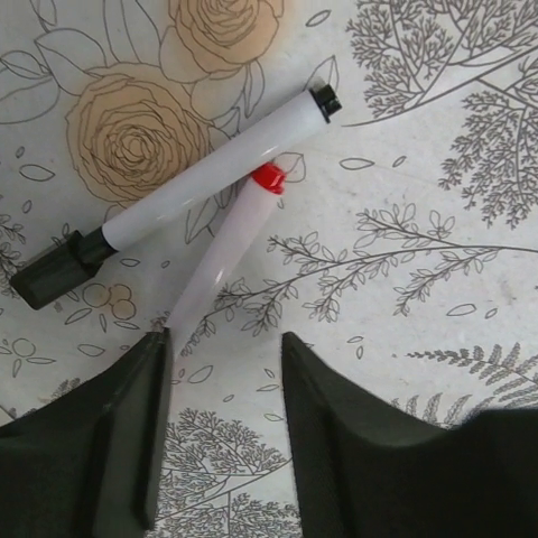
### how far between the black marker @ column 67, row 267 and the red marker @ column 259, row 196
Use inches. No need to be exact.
Roughly 2 inches.

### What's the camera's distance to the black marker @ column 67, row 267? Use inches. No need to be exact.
Roughly 5 inches.

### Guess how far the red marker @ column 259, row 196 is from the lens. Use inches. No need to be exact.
Roughly 5 inches.

